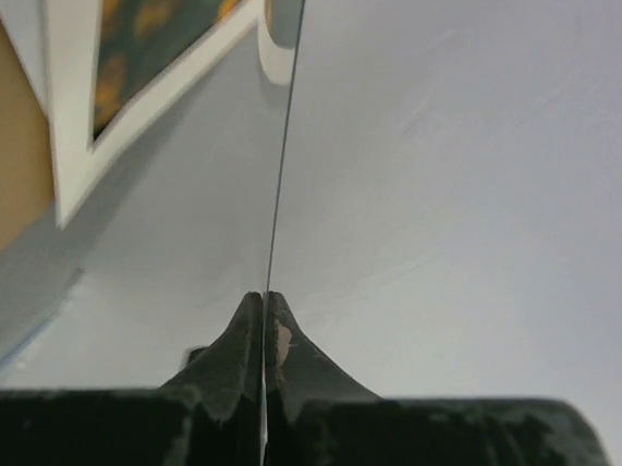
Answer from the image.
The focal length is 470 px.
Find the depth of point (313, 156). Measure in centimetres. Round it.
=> 46
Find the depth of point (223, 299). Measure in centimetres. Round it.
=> 52
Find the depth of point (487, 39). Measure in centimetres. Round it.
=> 42
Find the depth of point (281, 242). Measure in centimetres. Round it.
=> 49
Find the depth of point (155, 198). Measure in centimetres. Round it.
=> 47
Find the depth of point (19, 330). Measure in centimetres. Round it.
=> 41
